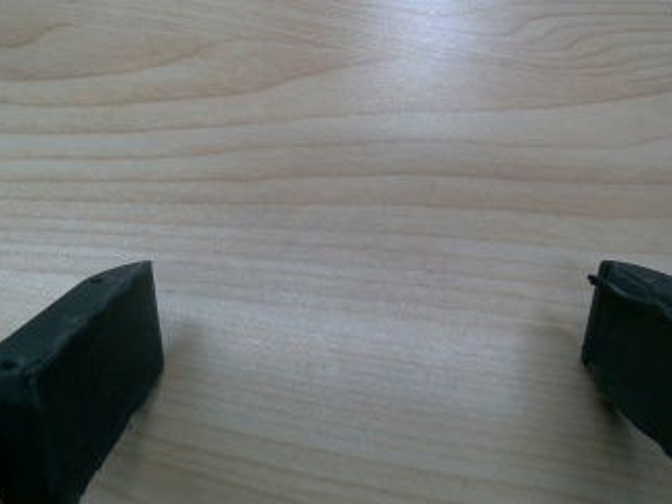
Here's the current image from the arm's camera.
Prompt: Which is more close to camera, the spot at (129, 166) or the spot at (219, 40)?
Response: The spot at (129, 166)

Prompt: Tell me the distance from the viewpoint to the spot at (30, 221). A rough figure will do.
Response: Approx. 114 mm

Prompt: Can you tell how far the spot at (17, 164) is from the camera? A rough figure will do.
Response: Approx. 122 mm

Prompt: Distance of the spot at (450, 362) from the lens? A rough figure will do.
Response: Approx. 98 mm

